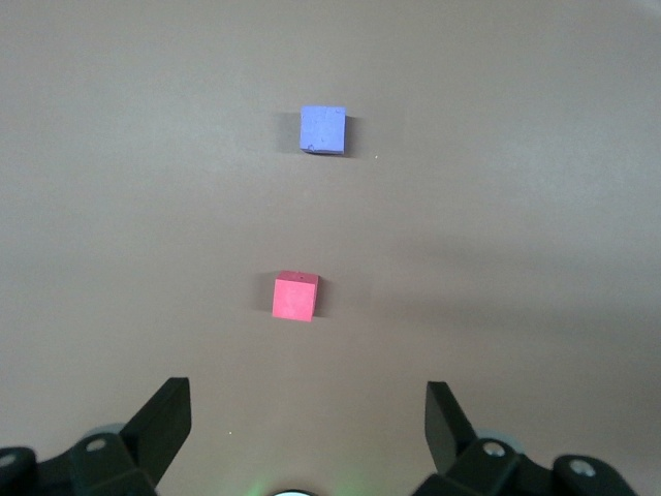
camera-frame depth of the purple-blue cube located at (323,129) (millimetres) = 554
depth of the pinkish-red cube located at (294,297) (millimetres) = 597
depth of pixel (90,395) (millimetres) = 696
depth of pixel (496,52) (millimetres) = 582
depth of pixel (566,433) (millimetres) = 679
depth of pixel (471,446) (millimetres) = 109
